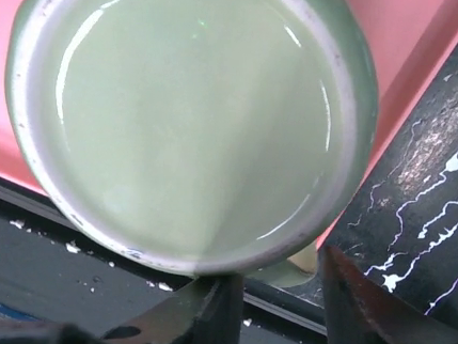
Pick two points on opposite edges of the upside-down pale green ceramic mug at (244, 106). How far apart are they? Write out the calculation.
Actual size ≈ 7.6 cm
Edge pixels: (8, 106), (377, 106)
Size in pixels = 377 − 8 = 369 px
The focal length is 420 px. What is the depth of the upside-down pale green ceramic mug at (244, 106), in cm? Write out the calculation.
Depth = focal length × actual size / size in pixels = 420 × 7.6 / 369 = 8.7 cm
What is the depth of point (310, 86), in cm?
8.3
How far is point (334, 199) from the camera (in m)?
0.095
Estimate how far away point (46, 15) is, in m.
0.079
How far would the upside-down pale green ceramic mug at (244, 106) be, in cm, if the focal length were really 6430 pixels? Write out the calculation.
Depth = focal length × actual size / size in pixels = 6430 × 7.6 / 369 = 132.4 cm
